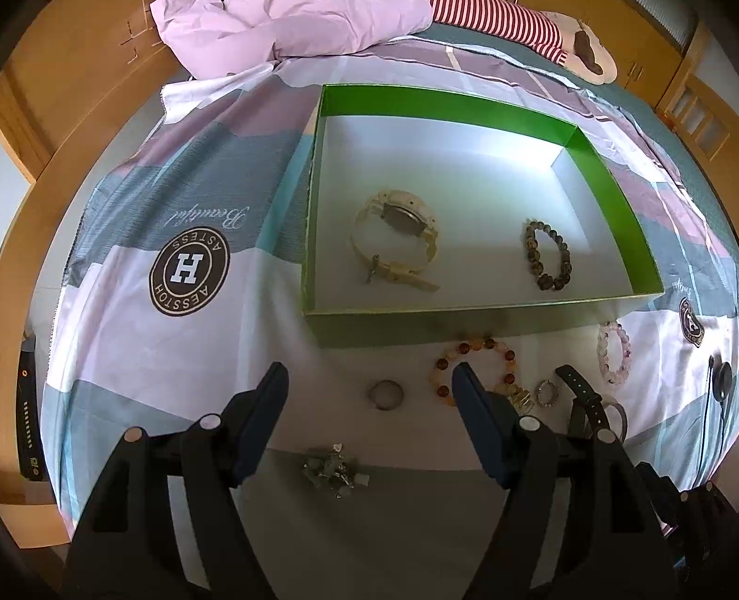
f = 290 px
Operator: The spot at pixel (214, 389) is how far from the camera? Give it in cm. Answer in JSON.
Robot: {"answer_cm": 16.8}
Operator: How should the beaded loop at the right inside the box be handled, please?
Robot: Grip it gently, without stretching it
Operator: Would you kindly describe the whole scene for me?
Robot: An open box with green inner walls sits on a bed covered with a striped, patterned sheet, holding a pale watch and a dark beaded bracelet. Rings, more beaded bracelets, a dark-strapped watch and a small silvery item lie on the sheet around it. Two dark gripper arms reach in from the bottom, and pink bedding and a soft toy are at the top.
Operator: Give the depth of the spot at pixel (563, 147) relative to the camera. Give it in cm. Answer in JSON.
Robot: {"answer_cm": 23.8}
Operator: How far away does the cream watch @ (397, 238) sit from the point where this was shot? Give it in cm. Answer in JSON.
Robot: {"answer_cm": 21.6}
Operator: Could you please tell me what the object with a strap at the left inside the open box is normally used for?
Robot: Telling the time
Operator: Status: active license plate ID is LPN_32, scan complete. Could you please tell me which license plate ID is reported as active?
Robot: The active license plate ID is LPN_32.
